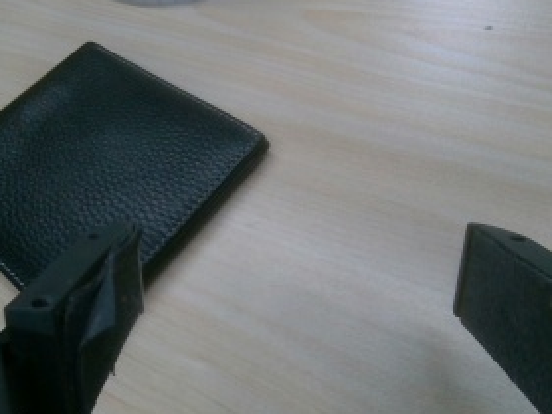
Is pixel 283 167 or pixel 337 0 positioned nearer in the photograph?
pixel 283 167

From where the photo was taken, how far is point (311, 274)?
14.3 centimetres

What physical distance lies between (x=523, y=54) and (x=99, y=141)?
17.4cm

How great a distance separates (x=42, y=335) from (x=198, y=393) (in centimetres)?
7.9

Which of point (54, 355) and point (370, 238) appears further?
point (370, 238)

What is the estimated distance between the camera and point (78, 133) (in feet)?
0.59

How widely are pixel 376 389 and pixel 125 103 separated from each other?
0.15 m

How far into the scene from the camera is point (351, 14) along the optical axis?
0.666ft

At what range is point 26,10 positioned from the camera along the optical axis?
25.6 centimetres

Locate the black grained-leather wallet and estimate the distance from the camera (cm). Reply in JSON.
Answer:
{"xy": [92, 155], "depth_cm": 17.2}

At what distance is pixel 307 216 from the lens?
15.4cm

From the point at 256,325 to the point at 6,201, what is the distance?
0.11 metres

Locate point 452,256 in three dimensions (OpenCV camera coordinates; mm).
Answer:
(56, 16, 139)

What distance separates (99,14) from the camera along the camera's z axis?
23.9 centimetres

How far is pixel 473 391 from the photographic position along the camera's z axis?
11.9 centimetres

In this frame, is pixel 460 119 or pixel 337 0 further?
pixel 337 0

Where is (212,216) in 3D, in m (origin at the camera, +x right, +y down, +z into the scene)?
(-0.024, 0.004, 0.161)

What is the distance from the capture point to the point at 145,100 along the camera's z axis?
183mm
